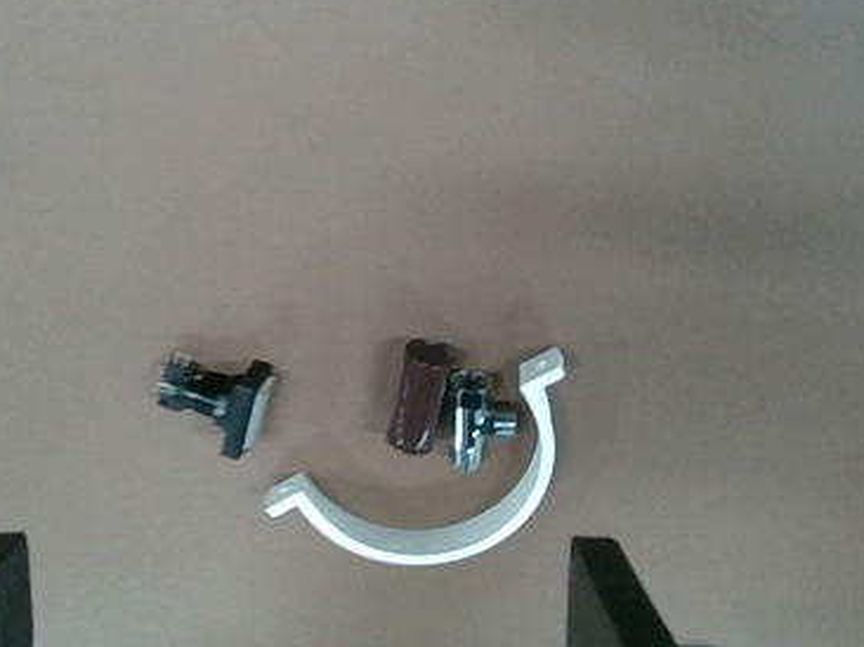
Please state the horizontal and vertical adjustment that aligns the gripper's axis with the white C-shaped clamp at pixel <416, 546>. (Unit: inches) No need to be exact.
Right 2 in, then down 6 in.
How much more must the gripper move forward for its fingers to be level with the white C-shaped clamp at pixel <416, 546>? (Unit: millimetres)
387 mm.
